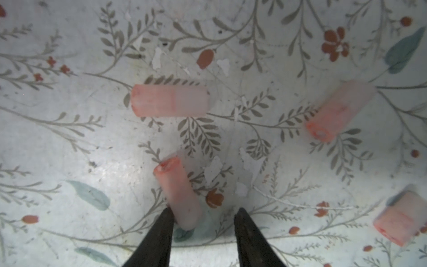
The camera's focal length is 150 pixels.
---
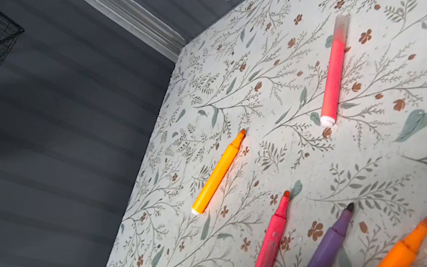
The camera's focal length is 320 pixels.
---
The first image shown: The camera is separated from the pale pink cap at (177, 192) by 0.087 meters.
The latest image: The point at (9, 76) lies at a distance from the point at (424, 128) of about 0.677 meters.
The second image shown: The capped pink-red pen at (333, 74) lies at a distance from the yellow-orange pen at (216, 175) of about 0.194 meters.
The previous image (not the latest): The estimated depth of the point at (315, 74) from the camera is 0.095 meters.
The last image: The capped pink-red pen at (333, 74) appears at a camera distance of 0.317 meters.
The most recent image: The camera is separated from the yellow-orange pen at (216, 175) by 0.424 meters.
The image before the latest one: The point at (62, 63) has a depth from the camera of 0.070 meters.
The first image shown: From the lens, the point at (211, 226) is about 0.102 meters away.
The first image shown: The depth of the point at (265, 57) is 0.088 meters.
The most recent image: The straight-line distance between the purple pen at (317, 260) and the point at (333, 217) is 0.038 meters.
